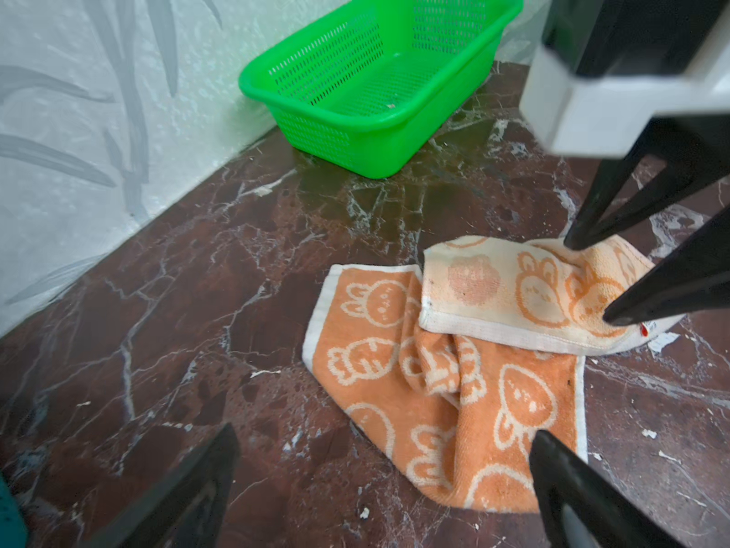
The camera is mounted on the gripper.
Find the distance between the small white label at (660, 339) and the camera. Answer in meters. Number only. 0.235
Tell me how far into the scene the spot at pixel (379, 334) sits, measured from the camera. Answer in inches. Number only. 10.9
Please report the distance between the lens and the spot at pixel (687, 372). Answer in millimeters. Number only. 219
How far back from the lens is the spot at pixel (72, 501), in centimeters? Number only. 24.9
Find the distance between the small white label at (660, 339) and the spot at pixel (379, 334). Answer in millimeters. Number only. 229
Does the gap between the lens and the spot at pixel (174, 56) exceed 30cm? yes
